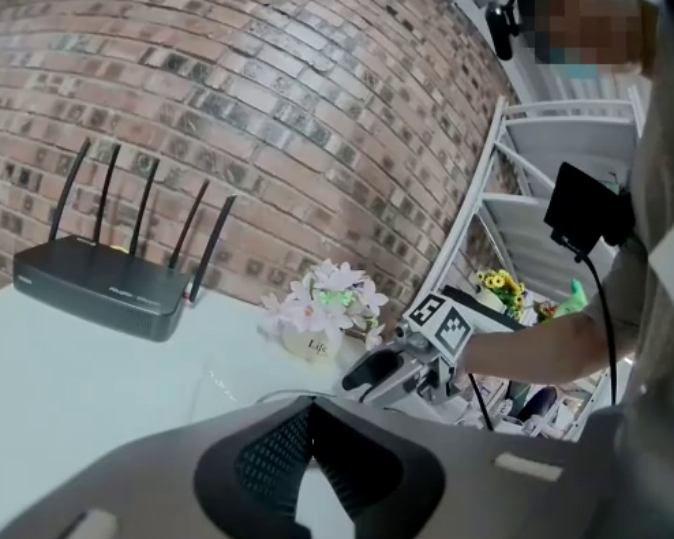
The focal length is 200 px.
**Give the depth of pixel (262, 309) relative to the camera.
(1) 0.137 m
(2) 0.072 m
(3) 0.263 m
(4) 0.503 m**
4

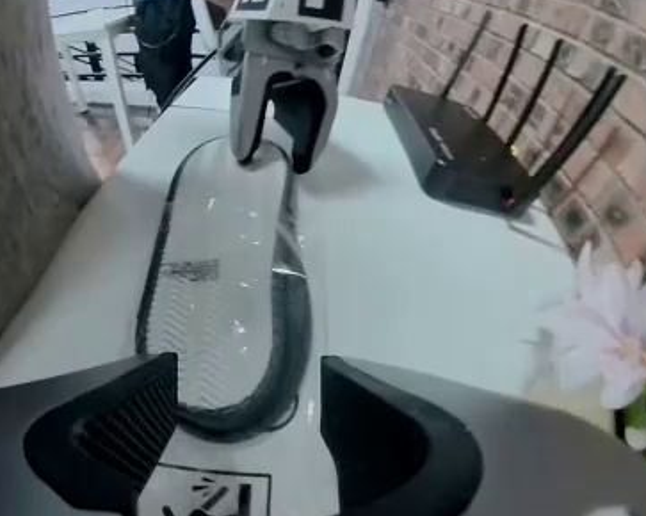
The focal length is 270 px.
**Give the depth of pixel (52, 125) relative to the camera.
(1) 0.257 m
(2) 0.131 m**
2

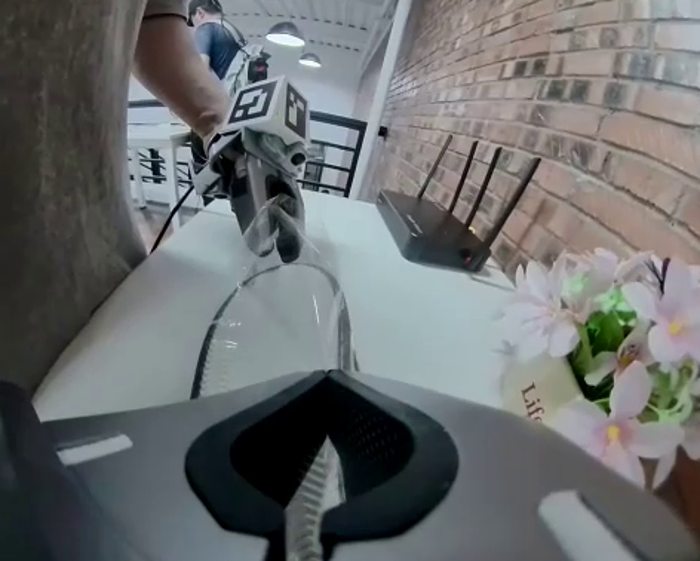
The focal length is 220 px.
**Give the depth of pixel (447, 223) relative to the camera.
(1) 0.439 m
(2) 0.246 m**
1

